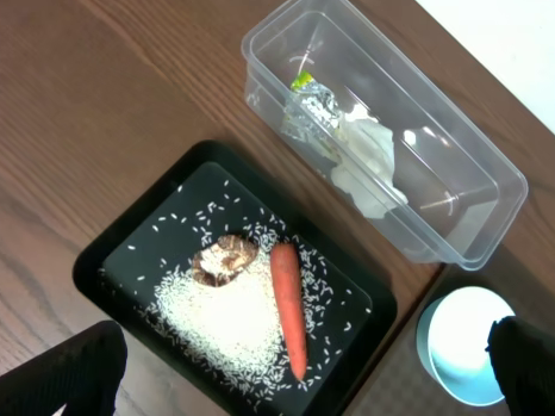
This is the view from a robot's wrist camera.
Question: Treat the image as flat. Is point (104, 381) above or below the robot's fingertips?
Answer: below

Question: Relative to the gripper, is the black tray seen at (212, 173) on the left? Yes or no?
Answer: yes

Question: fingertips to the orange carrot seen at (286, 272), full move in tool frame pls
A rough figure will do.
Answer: 2 cm to the left, 16 cm down and 25 cm forward

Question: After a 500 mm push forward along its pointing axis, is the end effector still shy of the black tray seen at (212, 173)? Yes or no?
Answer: no

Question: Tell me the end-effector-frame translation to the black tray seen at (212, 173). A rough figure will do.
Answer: 10 cm to the left, 8 cm down and 32 cm forward

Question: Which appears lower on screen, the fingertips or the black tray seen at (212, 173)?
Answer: the fingertips

